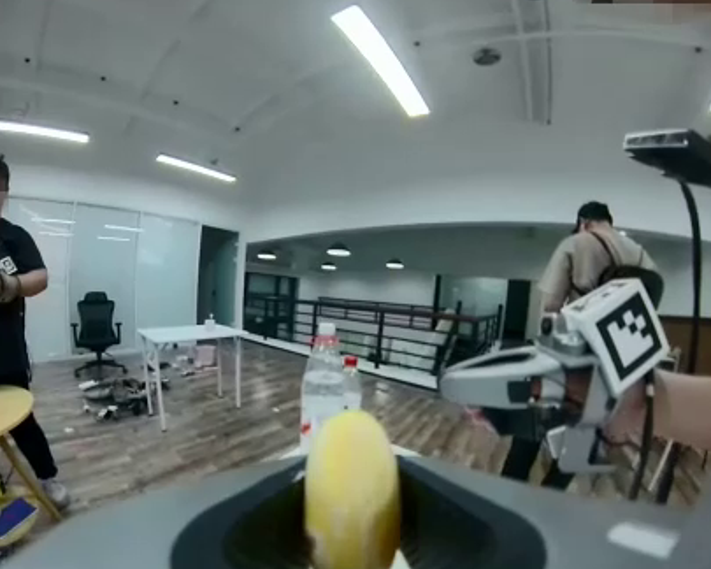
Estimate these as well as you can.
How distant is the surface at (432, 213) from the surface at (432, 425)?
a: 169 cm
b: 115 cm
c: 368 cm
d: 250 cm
d
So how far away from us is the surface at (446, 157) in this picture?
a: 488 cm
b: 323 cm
b
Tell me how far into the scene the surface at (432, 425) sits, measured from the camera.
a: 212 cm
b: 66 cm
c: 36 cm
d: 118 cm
a
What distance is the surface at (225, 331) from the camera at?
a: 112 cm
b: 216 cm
b
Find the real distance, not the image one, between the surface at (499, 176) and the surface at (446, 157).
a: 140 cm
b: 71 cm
b
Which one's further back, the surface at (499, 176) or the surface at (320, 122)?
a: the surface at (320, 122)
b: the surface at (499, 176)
a
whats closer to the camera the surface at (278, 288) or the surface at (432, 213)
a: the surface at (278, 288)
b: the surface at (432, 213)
b
